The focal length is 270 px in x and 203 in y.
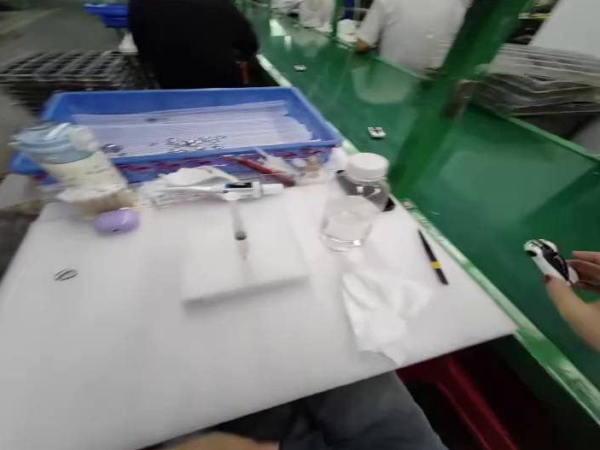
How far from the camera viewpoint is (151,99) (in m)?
0.685

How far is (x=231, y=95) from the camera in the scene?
726 mm

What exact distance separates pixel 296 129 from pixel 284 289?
0.562 metres

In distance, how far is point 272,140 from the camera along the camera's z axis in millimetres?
637

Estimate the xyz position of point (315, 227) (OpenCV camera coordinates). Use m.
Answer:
(0.024, 0.006, 0.409)

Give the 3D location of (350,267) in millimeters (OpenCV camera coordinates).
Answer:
(70, 76, 366)

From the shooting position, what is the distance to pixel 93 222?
1.397ft

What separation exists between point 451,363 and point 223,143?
2.565ft

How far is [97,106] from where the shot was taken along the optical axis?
2.152 ft

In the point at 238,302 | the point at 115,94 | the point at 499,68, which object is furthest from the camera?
the point at 499,68

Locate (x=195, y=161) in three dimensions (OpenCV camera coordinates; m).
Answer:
(-0.186, -0.150, 0.490)

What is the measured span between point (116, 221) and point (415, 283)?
0.446 metres

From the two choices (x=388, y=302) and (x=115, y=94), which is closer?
(x=388, y=302)

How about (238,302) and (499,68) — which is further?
(499,68)

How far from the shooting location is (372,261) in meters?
0.375

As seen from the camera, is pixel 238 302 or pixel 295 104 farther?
pixel 295 104

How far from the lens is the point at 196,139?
624 millimetres

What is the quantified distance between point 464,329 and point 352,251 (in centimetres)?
18.3

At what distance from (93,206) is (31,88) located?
1.084 meters

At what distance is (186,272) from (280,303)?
0.123 meters

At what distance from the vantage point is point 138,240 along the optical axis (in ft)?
1.266

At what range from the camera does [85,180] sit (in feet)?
1.246

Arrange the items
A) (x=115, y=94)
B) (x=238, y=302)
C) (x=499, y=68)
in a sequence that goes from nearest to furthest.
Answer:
(x=238, y=302) → (x=115, y=94) → (x=499, y=68)
